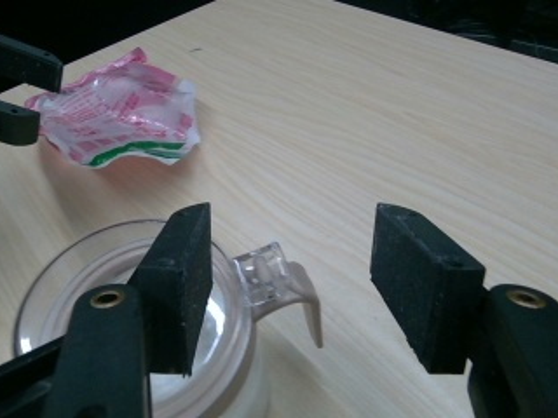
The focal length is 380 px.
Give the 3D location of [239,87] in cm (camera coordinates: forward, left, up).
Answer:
(41.0, 4.3, 13.2)

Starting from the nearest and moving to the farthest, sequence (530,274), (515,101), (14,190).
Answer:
(530,274) < (14,190) < (515,101)

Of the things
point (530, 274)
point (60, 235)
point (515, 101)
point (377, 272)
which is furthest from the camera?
point (515, 101)

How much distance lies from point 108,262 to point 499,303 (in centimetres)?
13.9

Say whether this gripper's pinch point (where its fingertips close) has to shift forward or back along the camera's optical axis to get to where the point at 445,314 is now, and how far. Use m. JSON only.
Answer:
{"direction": "back", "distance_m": 0.039}

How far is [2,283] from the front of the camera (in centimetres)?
26.0

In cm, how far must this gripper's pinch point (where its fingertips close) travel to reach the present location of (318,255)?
15.3

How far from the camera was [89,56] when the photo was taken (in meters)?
0.49

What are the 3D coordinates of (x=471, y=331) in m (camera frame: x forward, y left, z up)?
(0.074, -0.037, -0.024)

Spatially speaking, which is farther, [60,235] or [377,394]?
[60,235]

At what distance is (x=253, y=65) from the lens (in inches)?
17.36

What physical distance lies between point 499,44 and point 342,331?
1.67m

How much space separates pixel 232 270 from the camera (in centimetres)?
14.8

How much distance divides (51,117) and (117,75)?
73 mm

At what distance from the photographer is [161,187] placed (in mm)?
315

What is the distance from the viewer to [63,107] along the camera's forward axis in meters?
0.33

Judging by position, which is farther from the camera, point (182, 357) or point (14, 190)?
point (14, 190)

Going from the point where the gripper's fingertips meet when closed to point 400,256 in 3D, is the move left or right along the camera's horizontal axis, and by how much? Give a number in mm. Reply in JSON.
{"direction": "right", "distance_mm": 24}

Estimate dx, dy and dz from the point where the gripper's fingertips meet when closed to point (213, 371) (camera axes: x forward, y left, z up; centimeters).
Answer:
(1.3, 2.5, -4.8)

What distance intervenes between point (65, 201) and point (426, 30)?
0.45m

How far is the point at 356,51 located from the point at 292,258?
30.0cm

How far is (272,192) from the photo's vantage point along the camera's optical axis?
11.96 inches

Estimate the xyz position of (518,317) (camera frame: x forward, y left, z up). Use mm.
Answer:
(63, -39, -18)

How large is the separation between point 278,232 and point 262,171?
67mm

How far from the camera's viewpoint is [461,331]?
74mm

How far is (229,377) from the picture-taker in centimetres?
12.6
